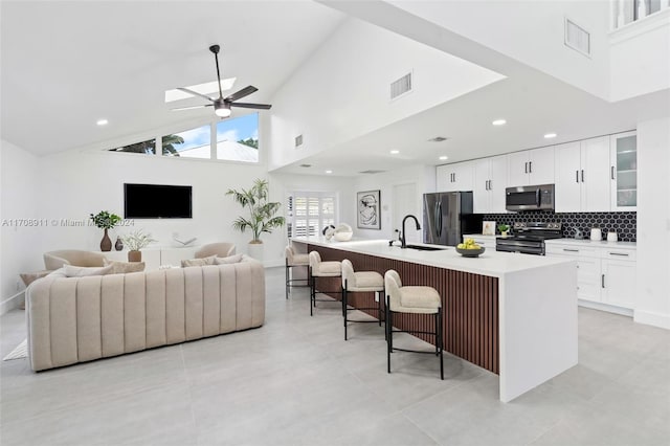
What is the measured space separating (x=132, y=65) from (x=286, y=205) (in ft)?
17.4

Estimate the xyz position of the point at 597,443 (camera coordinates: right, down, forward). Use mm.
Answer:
(1469, 1234, 1801)

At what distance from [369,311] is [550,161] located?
3.61 meters

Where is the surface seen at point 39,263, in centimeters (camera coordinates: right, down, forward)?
(-506, 69, 550)

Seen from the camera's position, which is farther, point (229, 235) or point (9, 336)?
point (229, 235)

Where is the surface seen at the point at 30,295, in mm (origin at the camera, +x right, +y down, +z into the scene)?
(-2523, 604, 2668)

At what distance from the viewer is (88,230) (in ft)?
20.1

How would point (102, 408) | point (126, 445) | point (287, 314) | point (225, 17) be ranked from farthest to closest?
1. point (287, 314)
2. point (225, 17)
3. point (102, 408)
4. point (126, 445)

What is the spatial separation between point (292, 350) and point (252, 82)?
15.8 feet

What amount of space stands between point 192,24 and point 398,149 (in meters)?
3.25

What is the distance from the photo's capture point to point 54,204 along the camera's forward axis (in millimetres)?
5832

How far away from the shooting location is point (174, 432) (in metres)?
1.91

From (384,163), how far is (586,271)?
3803 millimetres

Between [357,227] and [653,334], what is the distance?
650cm

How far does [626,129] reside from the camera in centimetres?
401

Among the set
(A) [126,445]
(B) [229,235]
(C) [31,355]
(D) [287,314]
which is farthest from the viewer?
(B) [229,235]

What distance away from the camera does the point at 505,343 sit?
2.21 meters

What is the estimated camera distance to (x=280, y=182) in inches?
322

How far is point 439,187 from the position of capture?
679 cm

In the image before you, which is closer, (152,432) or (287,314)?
(152,432)

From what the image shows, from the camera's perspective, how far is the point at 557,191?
4.84m

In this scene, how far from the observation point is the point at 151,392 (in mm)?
2381

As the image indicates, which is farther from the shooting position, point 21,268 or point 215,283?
point 21,268
